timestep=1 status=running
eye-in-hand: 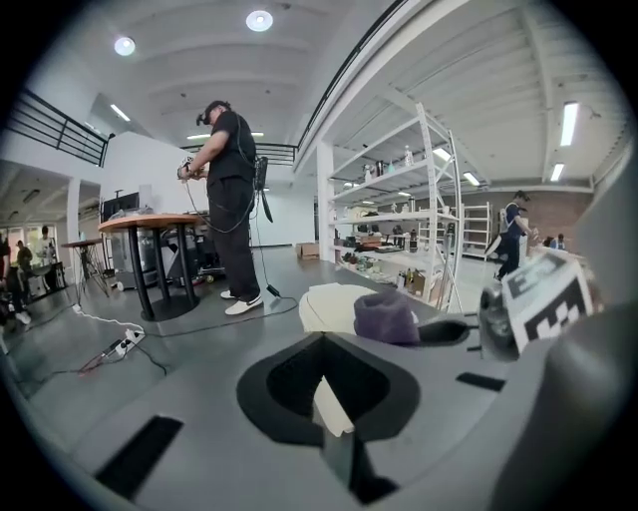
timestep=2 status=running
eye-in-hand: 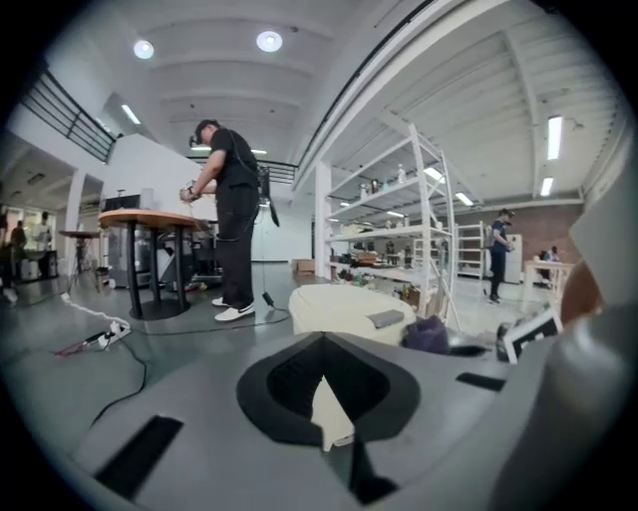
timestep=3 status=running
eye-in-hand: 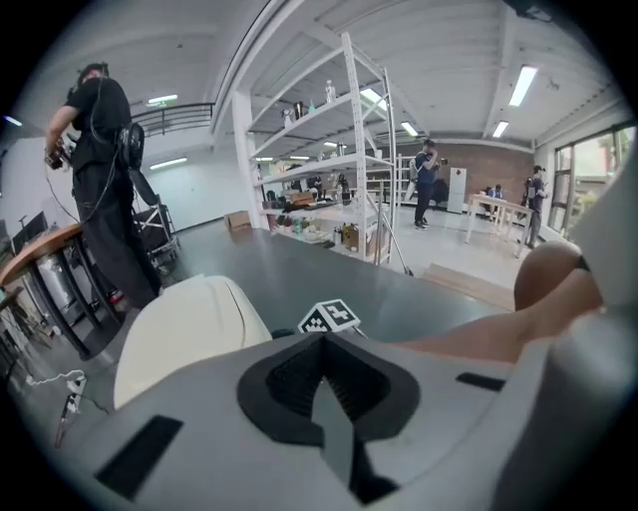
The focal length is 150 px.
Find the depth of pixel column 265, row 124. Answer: 163 cm
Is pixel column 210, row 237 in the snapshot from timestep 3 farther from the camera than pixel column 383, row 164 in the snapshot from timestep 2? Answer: Yes
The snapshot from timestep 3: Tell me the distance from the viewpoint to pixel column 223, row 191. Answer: 455 cm
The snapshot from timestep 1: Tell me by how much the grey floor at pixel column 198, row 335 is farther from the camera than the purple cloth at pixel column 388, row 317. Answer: 56 cm
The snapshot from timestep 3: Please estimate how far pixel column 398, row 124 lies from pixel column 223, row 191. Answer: 606 cm
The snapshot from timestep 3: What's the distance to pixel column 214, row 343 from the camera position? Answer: 13 cm
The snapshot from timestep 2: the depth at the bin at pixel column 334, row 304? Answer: 27 cm
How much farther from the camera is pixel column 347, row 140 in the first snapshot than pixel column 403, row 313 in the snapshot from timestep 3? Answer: 217 cm
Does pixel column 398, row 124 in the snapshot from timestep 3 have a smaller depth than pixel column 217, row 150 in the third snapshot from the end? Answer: No
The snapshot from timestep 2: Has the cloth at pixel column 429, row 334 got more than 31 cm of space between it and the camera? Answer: No
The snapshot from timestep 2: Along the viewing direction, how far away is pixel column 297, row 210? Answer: 619 cm
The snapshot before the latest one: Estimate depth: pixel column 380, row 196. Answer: 153 cm
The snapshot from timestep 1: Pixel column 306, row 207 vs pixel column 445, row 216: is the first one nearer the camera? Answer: No
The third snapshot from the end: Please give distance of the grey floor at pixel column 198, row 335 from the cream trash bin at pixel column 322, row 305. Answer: 91 cm
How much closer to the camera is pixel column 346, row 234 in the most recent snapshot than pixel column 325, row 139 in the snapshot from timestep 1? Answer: 75 cm
